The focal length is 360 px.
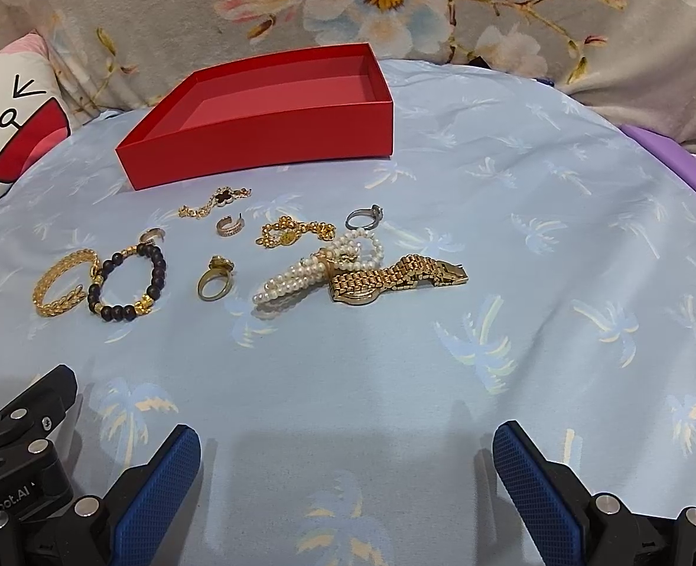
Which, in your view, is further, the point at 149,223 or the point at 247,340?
the point at 149,223

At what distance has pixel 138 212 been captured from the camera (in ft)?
0.870

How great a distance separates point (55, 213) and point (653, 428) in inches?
19.98

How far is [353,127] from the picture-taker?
272 millimetres

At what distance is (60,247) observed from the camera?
241 millimetres

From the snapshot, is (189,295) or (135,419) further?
(189,295)

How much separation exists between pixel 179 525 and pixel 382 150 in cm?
28.6

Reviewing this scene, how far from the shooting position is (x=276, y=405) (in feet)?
0.446

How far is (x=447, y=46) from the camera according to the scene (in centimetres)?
49.5

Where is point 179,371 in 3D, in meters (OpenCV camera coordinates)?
(-0.076, 0.038, 0.149)

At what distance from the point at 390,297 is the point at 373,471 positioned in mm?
86

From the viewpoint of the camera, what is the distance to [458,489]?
0.352 ft

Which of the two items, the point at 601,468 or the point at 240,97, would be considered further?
the point at 240,97

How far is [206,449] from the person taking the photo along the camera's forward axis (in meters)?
0.121

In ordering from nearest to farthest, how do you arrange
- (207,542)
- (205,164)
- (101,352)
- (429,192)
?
(207,542), (101,352), (429,192), (205,164)

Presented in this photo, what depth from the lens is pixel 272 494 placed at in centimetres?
10.9

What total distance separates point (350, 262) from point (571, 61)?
58.8 cm

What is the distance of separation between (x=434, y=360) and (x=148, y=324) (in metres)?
0.144

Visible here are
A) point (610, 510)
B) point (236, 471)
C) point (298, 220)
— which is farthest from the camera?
point (298, 220)

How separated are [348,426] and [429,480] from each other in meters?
0.036

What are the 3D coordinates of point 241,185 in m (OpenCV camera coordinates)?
(-0.084, -0.079, 0.276)

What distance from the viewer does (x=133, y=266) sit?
209mm

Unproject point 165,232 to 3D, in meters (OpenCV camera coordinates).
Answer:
(-0.128, -0.038, 0.233)
